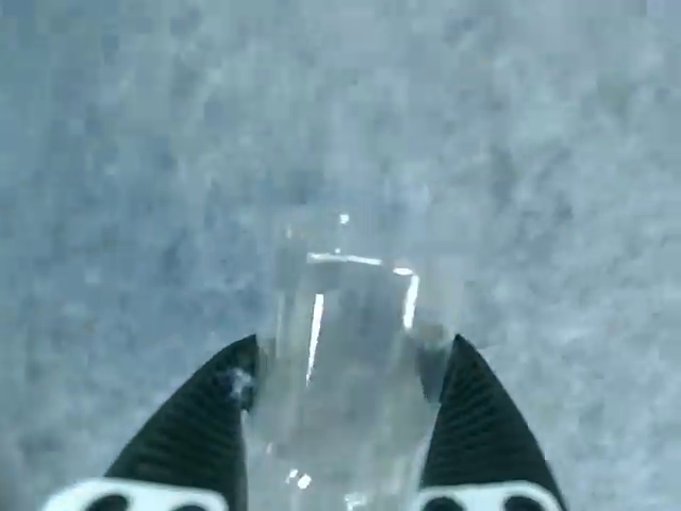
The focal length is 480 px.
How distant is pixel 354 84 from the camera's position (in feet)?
0.345

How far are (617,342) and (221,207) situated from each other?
10.7cm

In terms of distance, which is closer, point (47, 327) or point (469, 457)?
point (469, 457)

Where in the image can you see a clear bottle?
(351, 303)

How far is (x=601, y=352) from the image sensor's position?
127 mm

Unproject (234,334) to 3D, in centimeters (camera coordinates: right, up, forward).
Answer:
(-3.2, -2.1, 12.9)

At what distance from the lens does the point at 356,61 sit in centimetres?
10.3

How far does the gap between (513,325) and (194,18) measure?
0.104 meters

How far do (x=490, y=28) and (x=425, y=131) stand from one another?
2.4cm

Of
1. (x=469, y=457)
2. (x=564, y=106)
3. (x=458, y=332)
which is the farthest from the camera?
(x=458, y=332)

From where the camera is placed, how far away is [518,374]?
131mm

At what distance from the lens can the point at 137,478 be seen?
75 millimetres

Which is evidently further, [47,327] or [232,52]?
[47,327]

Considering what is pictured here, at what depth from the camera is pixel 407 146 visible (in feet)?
0.360

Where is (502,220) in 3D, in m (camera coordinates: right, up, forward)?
(0.036, 0.008, 0.115)

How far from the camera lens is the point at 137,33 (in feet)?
0.336

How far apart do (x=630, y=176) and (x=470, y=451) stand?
0.072 m

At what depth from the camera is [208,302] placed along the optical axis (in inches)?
4.95
